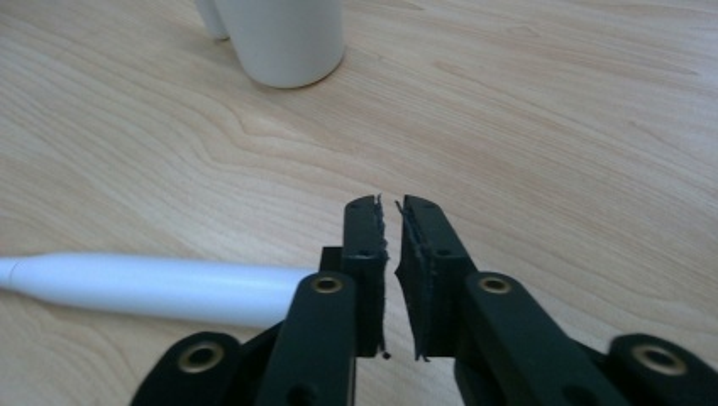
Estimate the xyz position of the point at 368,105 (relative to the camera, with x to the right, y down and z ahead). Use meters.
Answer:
(0.006, -0.059, 0.223)

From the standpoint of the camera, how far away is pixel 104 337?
16.0 centimetres

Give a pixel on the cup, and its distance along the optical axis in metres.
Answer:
(283, 43), 0.208 metres

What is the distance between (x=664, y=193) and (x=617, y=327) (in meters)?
0.07

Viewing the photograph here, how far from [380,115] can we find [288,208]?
0.08 m

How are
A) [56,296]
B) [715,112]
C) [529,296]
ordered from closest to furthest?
[529,296]
[56,296]
[715,112]

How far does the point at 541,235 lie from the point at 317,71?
157mm

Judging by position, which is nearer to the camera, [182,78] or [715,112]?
[715,112]

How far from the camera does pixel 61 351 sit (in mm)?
158

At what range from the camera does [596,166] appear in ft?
0.61

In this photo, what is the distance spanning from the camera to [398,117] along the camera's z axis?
0.707ft

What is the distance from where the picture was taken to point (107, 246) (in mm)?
184

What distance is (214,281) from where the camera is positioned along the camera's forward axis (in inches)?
5.84

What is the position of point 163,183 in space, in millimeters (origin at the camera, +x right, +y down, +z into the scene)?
(-108, -11, 203)

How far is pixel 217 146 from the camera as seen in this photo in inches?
8.44

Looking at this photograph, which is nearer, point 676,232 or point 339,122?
point 676,232

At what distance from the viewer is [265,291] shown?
144 mm

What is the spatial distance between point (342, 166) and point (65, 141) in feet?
0.58

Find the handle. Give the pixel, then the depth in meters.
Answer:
(153,286), 0.151 meters
